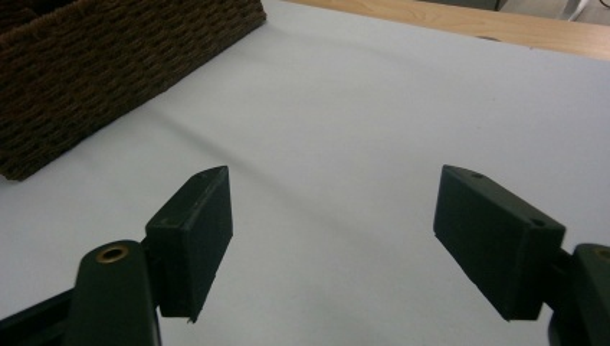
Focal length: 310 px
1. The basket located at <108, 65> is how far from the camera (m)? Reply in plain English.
Approximately 0.341m.
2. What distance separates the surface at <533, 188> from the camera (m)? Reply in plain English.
It's roughly 0.219m from the lens.
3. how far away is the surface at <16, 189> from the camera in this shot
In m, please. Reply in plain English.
The camera is 0.327m from the surface at <16, 189>.
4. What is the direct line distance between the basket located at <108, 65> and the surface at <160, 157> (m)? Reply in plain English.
The distance is about 0.127m.
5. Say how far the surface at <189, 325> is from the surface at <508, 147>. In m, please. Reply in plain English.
About 0.268m apart.
